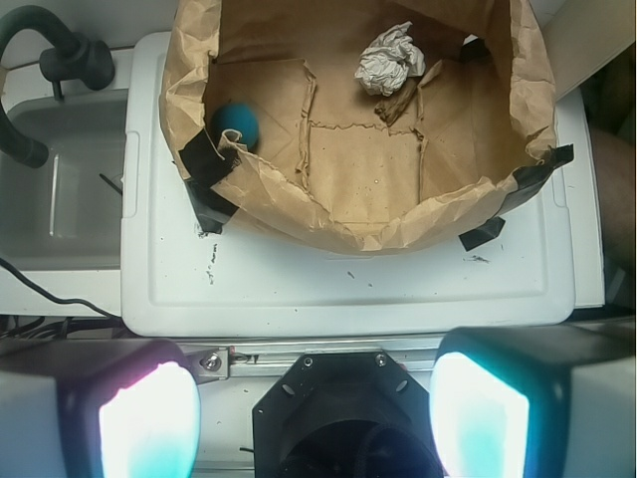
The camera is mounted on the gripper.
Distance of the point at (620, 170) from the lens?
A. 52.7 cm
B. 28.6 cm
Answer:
B. 28.6 cm
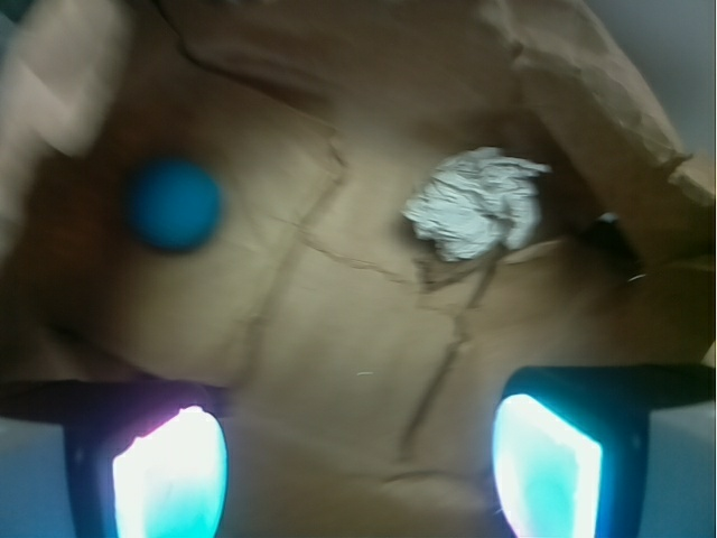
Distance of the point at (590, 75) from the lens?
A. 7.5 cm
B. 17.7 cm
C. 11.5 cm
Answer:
C. 11.5 cm
